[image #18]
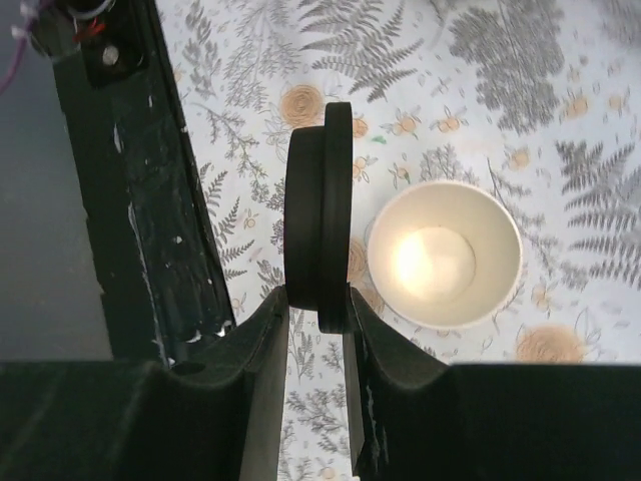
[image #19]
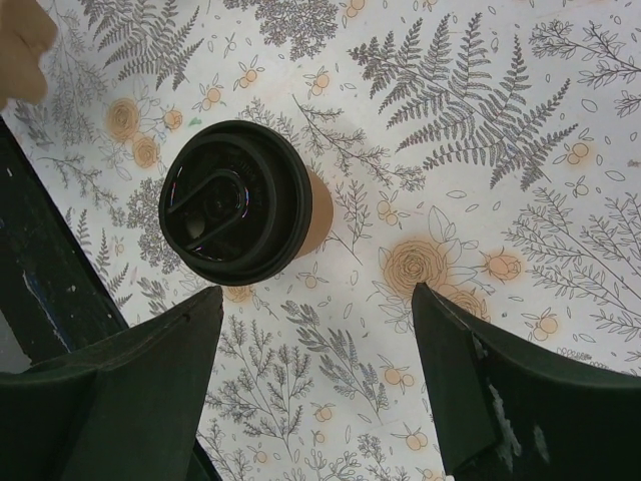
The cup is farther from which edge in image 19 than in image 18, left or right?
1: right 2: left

1

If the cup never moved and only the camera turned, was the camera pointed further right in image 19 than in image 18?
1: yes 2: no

1

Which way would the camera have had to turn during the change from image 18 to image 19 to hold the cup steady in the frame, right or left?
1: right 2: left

2

